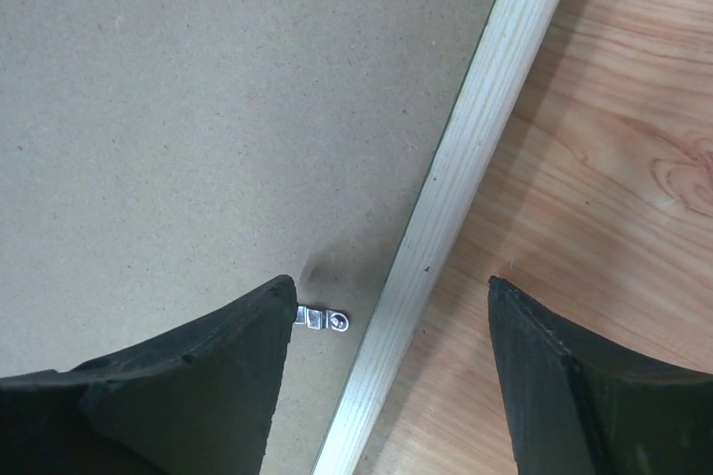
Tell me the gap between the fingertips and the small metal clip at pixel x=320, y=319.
3.3 cm

